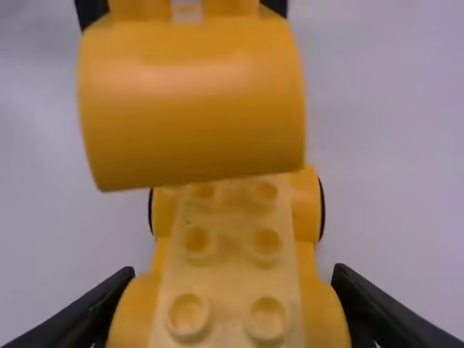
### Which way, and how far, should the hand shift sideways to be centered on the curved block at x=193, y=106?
left: 0.6 cm

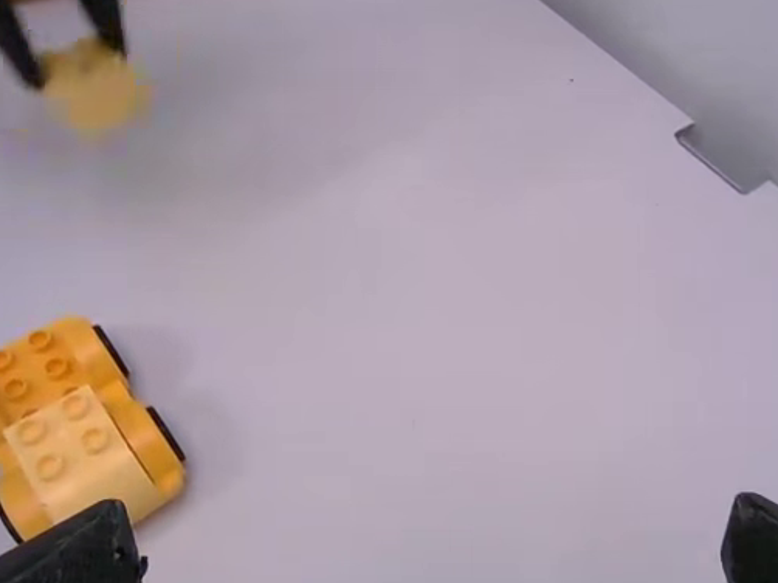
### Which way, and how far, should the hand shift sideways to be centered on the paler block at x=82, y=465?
left: 12.0 cm

